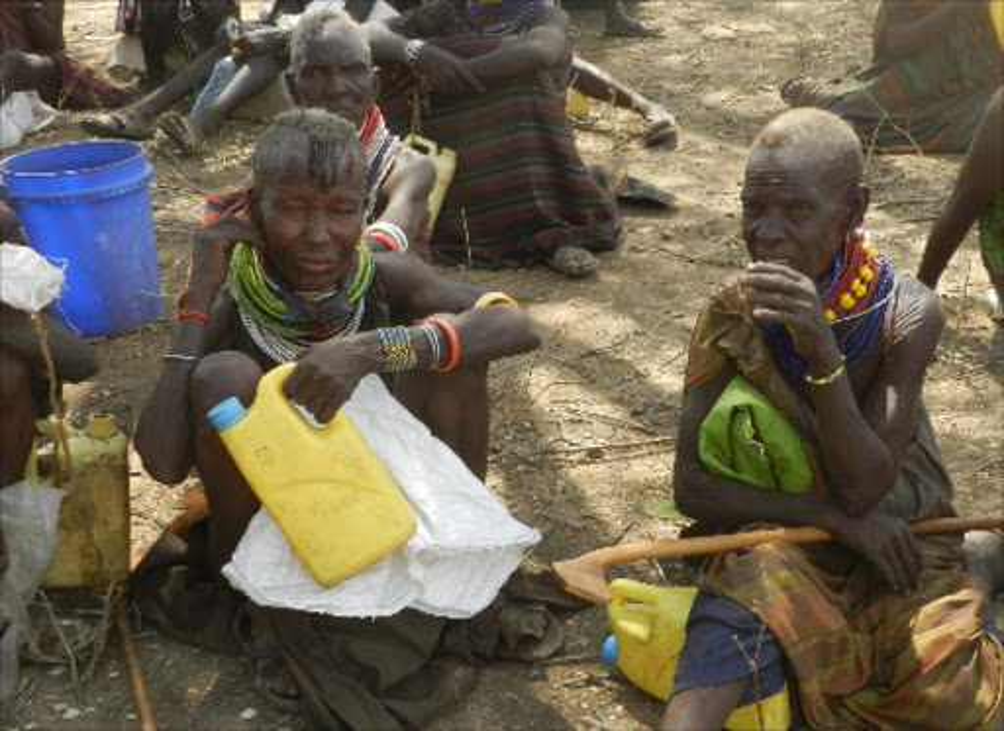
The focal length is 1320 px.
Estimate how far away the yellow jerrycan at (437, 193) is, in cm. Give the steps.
Edge pixels: (407, 135), (432, 230)
Physical size ≈ 36.0 cm
Size in pixels = √((432 − 407)² + (230 − 135)²) = 98 px
Depth = focal length × physical size ÷ size in pixels = 1320 × 36.0 ÷ 98 = 484.9 cm
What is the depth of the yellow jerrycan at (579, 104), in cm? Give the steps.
Edge pixels: (574, 88), (574, 119)
Physical size ≈ 15.7 cm
Size in pixels = 119 − 88 = 31 px
Depth = focal length × physical size ÷ size in pixels = 1320 × 15.7 ÷ 31 = 668.5 cm
